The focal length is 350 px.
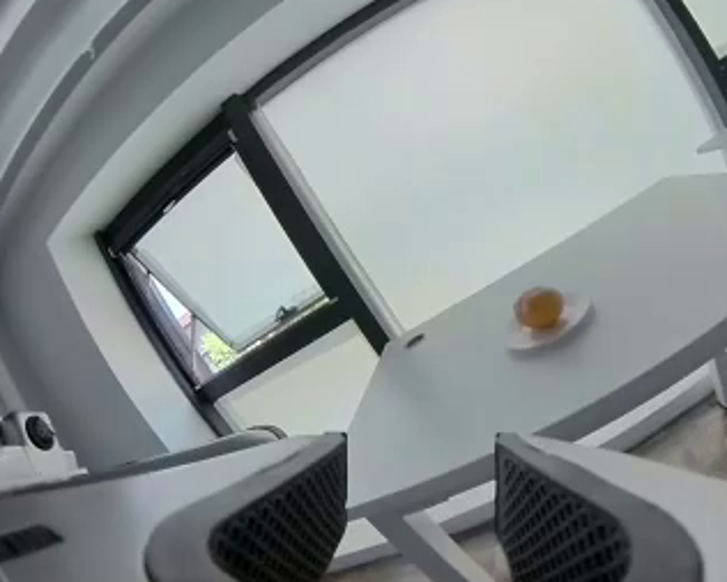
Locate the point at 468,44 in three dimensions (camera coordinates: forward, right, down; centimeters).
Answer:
(104.3, 36.0, -89.7)

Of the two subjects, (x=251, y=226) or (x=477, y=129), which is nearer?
(x=477, y=129)

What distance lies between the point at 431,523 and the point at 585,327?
0.369m

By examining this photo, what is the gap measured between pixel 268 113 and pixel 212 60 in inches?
13.78

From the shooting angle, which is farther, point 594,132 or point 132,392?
point 132,392

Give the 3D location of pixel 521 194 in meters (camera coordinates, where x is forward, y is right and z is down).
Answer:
(1.135, 0.564, -0.346)

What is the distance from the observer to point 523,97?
1.049 meters

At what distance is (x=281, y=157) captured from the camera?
122.4 cm

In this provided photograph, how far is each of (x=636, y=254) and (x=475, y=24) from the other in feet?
3.506

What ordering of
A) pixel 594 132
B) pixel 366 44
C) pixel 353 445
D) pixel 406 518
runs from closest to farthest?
pixel 406 518 < pixel 353 445 < pixel 594 132 < pixel 366 44

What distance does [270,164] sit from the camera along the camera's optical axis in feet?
3.919

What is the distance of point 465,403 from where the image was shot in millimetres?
458

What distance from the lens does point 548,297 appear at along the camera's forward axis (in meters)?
0.457

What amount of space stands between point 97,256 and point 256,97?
1.015 metres

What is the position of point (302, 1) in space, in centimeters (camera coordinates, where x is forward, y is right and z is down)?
(85.5, -21.4, -86.7)

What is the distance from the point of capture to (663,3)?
75.5cm

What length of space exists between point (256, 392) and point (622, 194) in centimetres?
171.5

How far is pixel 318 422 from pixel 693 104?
2.072 meters

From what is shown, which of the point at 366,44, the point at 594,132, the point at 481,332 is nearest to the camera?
the point at 481,332

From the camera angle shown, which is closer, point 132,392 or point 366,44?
point 366,44

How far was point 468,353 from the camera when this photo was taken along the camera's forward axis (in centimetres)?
59.9

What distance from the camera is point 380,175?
1225mm

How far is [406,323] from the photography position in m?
1.337
